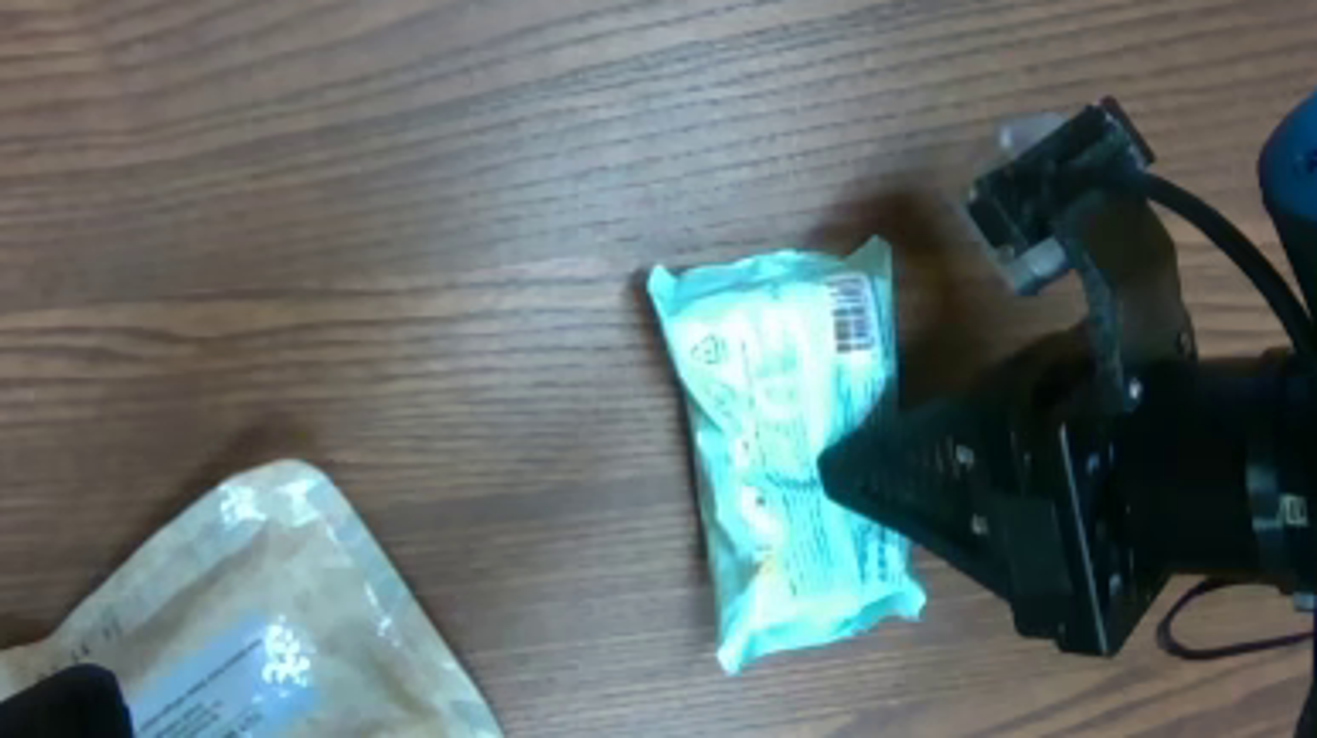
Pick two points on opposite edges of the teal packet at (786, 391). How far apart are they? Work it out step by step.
Actual size ≈ 12.7 cm
Edges: (767, 257), (823, 640)
Apparent size = √((823 − 767)² + (640 − 257)²) = 387 px
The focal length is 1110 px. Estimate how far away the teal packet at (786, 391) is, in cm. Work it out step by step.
Distance = focal length × actual size ÷ apparent size = 1110 × 12.7 ÷ 387 = 36.4 cm
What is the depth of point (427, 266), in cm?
35.1
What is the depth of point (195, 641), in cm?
31.9
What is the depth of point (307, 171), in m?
0.343
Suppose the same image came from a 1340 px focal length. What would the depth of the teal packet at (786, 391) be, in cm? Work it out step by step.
Distance = focal length × actual size ÷ apparent size = 1340 × 12.7 ÷ 387 = 44.0 cm
